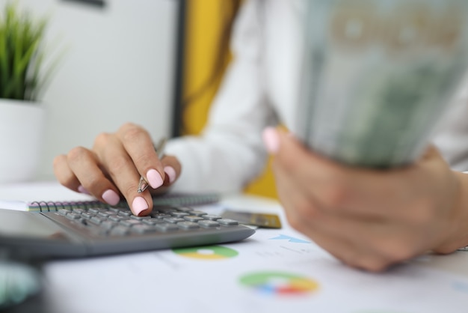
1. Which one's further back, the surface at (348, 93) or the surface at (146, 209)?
the surface at (146, 209)
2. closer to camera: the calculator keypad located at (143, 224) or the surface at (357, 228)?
the surface at (357, 228)
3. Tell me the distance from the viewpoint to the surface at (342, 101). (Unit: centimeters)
~31 cm
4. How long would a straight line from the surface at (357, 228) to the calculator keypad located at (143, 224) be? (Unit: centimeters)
~14 cm
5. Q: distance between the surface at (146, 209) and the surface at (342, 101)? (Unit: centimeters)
~18 cm
